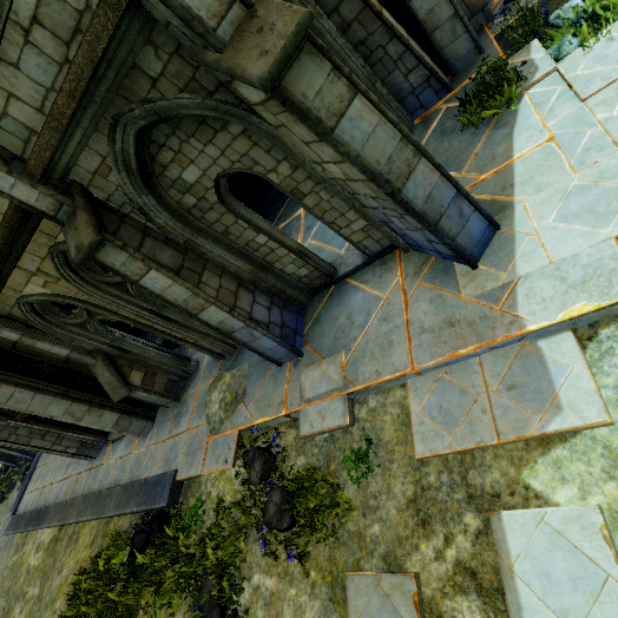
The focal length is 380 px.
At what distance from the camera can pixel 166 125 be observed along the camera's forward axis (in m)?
4.87

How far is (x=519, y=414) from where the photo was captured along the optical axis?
13.4 feet

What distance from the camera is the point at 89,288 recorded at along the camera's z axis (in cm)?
744

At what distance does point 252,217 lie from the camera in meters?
6.23

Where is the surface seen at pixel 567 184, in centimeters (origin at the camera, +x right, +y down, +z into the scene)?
(332, -160, 456)

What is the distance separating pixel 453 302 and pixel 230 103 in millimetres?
3815

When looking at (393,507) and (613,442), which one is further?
(393,507)

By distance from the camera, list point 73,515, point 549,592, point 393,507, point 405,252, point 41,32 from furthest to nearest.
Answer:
point 73,515
point 405,252
point 393,507
point 41,32
point 549,592

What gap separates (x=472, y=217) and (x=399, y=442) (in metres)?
3.19

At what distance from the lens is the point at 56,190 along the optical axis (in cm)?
521

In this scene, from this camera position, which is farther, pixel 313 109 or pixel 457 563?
pixel 457 563

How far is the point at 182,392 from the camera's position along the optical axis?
10683 mm

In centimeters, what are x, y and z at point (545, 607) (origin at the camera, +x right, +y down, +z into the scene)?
(205, 257, 332)

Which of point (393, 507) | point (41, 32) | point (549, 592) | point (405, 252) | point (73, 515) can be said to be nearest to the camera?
point (549, 592)

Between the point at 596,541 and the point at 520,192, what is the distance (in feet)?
13.4

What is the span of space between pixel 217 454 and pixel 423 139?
25.1 ft

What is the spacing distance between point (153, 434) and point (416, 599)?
8.58 m

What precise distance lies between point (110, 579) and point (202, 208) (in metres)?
8.53

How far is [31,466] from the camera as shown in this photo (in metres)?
20.0

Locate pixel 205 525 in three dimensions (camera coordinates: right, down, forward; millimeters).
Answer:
(-1931, 4070, 7568)

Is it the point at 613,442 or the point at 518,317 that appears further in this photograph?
the point at 518,317

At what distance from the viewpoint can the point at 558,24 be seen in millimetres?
5855

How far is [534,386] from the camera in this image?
408cm
